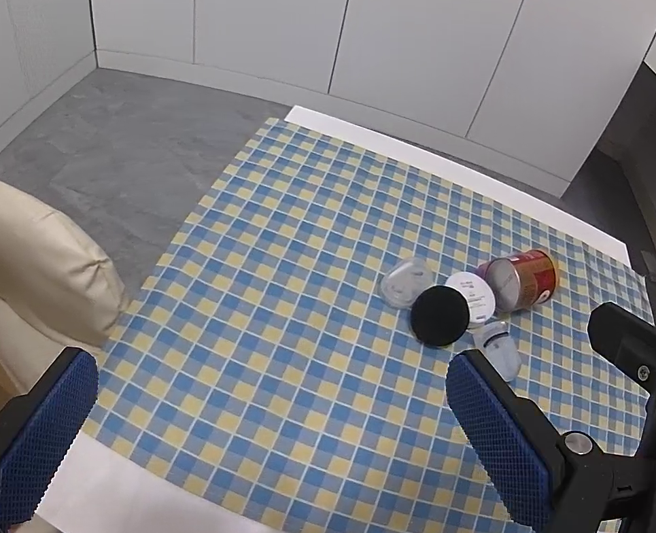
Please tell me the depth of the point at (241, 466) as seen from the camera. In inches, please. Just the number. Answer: 10.3
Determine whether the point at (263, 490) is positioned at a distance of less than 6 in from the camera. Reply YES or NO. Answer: NO
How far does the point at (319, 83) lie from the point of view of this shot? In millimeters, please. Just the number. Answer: 1205
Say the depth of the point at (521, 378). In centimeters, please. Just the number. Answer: 35.1
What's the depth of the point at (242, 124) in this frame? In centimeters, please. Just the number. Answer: 118.8
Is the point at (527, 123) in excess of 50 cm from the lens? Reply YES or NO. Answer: YES
